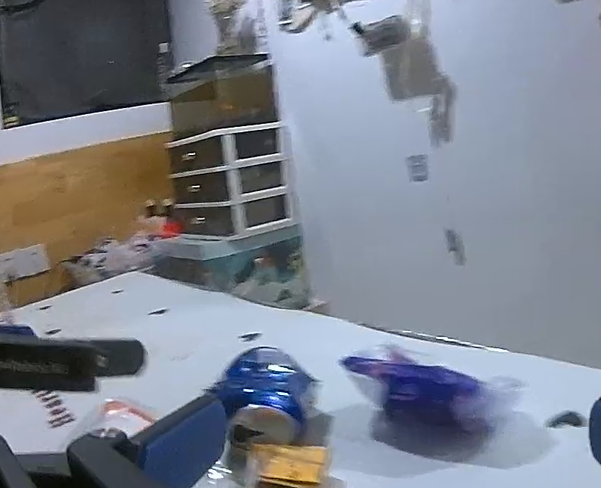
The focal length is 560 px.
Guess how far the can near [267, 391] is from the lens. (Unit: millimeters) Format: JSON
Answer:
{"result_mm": 395}
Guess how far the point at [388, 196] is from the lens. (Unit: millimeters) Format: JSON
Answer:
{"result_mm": 1303}
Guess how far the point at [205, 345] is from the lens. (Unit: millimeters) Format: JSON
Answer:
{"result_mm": 694}
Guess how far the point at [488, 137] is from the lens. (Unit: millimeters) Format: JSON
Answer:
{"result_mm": 1045}
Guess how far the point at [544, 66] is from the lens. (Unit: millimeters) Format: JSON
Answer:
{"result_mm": 904}
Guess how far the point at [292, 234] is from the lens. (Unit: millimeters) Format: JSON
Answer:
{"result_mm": 1597}
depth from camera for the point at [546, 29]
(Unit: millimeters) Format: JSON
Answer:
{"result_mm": 883}
